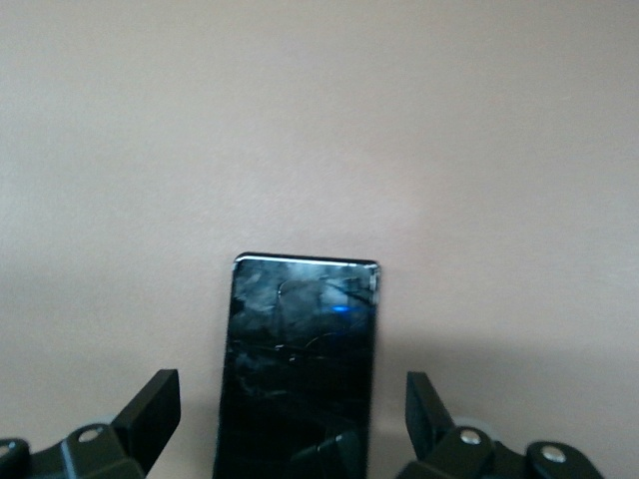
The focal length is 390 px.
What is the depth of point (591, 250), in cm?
19.4
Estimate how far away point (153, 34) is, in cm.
22.0
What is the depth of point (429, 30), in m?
0.211
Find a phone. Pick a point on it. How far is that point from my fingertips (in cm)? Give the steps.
Where the fingertips would meet: pixel (296, 381), depth ≈ 16.4 cm
Phone: pixel (301, 333), depth ≈ 19.3 cm
Forward = object depth - fingertip depth = 19.3 - 16.4 = 2.9 cm
Right of the fingertips ≈ 0.0 cm
Down from the fingertips ≈ -1.3 cm
Distance = √(forward² + right² + down²) = √(2.9² + 0.0² + (-1.3)²) = 3.2 cm
